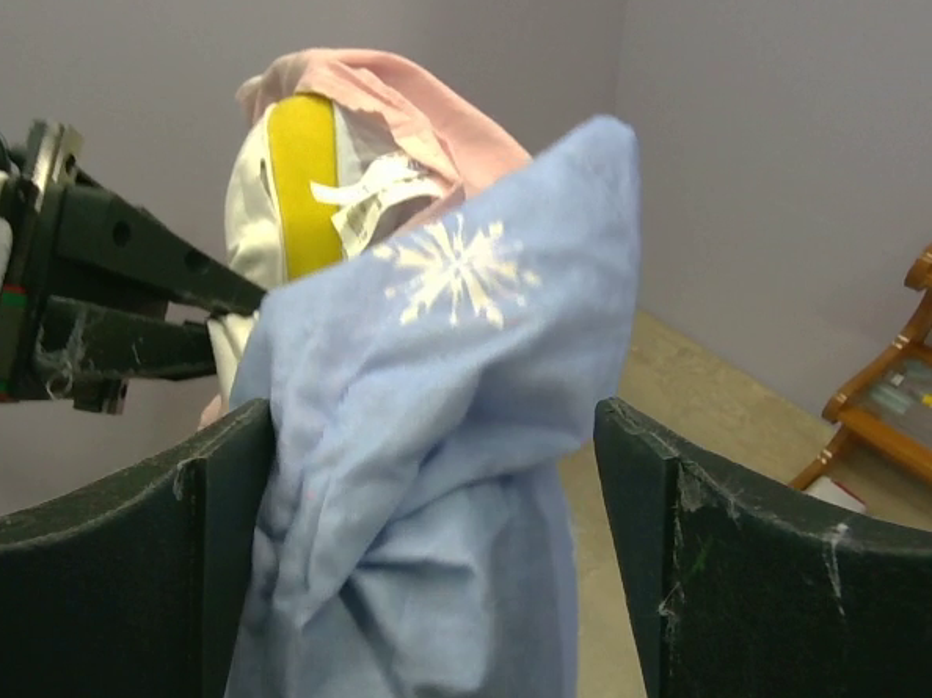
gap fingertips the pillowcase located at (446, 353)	1.0 in
